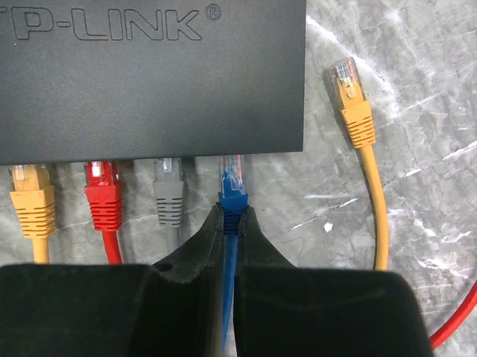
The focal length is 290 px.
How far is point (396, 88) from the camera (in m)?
0.15
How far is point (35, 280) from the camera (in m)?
0.03
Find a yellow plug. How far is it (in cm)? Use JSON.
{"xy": [32, 196], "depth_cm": 12.0}
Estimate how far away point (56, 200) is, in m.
0.14
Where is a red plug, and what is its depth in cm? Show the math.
Pixel: (103, 187)
Endpoints: (92, 213), (121, 212)
Size in pixels = √((121 − 92)² + (213 − 212)²) = 29 px
Actual size ≈ 1.2 cm
Depth = focal length × actual size / size in pixels = 290 × 1.2 / 29 = 12.0 cm
